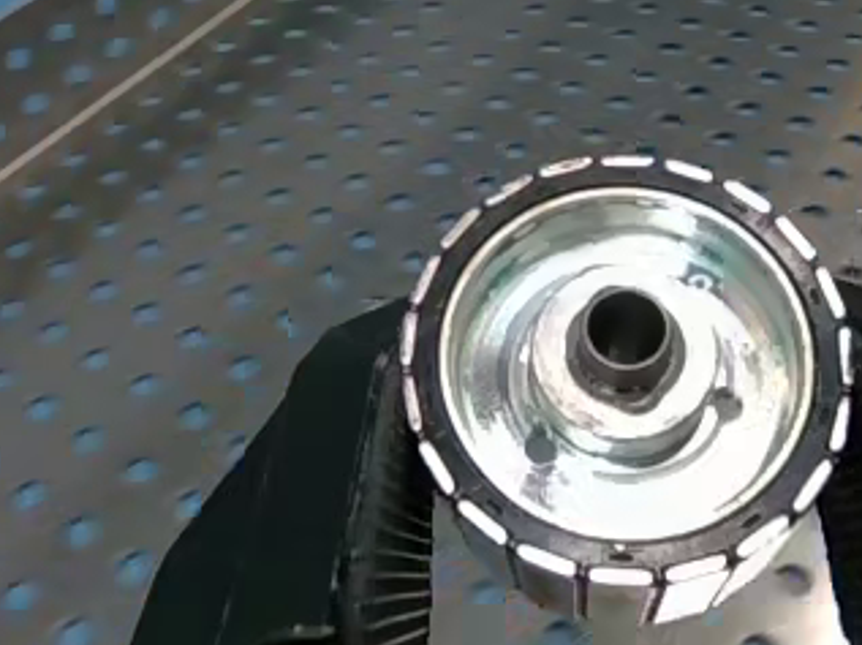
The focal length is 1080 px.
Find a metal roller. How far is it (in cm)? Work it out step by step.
Pixel: (629, 333)
Edges: (448, 497), (817, 262)
Apparent span = √((817 − 448)² + (497 − 262)²) = 437 px
Real span ≈ 3.6 cm
Depth = focal length × real span ÷ apparent span = 1080 × 3.6 ÷ 437 = 8.9 cm
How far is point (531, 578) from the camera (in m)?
0.082
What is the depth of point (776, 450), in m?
0.085
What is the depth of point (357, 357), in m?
0.090
